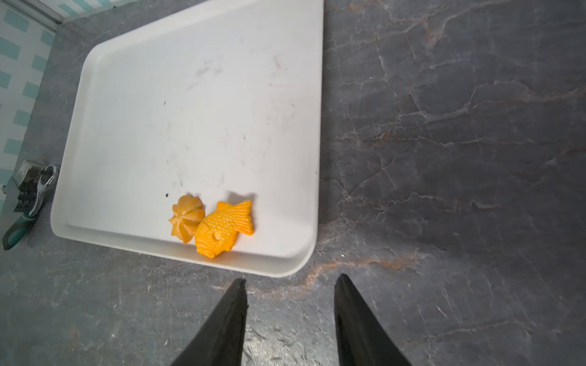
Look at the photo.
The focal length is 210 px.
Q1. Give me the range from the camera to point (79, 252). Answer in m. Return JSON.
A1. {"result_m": 0.278}

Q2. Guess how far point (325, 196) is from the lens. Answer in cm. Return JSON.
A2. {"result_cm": 17.1}

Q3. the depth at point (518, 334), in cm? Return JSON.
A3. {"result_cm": 11.9}

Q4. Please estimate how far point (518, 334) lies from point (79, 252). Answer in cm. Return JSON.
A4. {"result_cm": 44.5}

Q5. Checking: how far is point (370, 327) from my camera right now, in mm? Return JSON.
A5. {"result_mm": 67}

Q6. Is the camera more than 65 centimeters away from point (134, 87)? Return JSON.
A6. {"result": false}

